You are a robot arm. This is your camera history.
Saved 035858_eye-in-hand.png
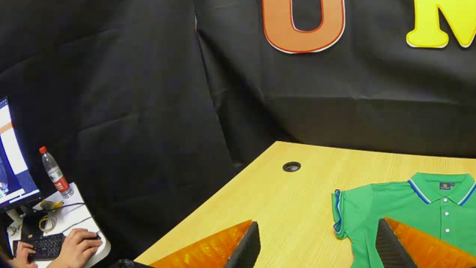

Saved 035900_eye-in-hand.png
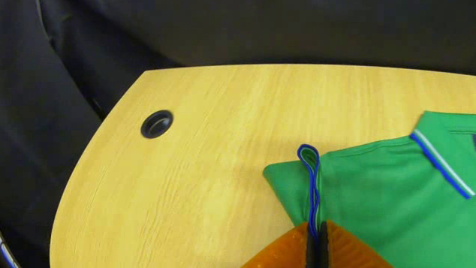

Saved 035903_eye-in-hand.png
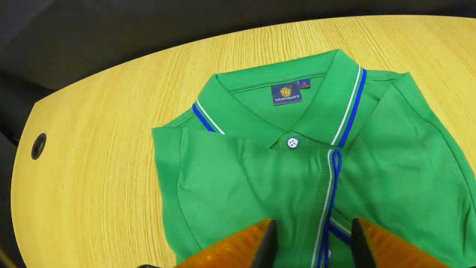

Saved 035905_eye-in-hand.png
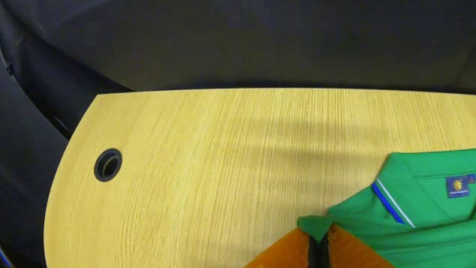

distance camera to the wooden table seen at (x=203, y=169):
25.0 cm.
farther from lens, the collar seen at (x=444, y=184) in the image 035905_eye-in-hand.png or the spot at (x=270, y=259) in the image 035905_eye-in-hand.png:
The collar seen at (x=444, y=184) in the image 035905_eye-in-hand.png.
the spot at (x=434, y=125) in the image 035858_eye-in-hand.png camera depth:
48.6 cm.
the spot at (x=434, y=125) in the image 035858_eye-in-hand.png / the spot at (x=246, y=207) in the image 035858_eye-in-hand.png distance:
56.6 cm.
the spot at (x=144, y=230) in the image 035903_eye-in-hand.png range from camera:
22.8 cm.
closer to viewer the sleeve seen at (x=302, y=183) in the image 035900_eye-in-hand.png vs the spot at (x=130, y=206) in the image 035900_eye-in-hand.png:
The sleeve seen at (x=302, y=183) in the image 035900_eye-in-hand.png.
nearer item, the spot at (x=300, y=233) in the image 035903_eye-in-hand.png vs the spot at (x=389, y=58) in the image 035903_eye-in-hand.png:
The spot at (x=300, y=233) in the image 035903_eye-in-hand.png.
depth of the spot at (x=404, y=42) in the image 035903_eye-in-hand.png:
24.1 cm.
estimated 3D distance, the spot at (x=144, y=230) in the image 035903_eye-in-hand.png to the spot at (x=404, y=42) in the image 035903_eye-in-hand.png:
41.3 cm.
